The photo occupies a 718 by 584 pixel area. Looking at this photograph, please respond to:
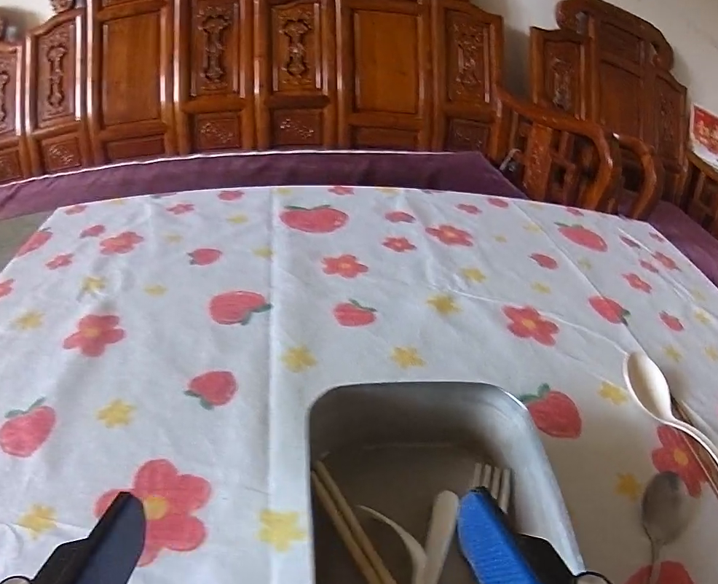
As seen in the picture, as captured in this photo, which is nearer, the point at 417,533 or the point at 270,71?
the point at 417,533

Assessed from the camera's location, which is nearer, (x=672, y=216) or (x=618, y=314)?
(x=618, y=314)

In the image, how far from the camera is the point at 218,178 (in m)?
0.964

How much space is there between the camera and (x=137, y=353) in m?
0.315

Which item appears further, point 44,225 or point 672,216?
point 672,216

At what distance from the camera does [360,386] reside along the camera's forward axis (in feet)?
0.767

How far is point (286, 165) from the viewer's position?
104.5 centimetres

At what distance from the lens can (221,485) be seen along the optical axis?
0.229 meters

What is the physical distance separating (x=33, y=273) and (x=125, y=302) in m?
0.159

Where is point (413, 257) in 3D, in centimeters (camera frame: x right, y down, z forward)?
(5.8, -3.7, 47.1)

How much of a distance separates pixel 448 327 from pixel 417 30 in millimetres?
1087

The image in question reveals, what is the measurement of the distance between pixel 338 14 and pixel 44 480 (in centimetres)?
125.5

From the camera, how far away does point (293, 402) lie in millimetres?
289

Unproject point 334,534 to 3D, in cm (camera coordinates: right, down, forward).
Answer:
(-1.1, 12.6, 21.0)

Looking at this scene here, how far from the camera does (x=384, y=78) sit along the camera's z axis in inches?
45.64

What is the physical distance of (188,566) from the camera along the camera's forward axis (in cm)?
18.4

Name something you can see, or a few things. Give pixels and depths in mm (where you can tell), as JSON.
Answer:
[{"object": "white tablecloth", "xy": [159, 332], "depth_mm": 338}, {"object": "rectangular metal tray", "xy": [523, 419], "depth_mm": 227}, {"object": "steel fork", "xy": [494, 477]}]

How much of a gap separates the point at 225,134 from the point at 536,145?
809 mm
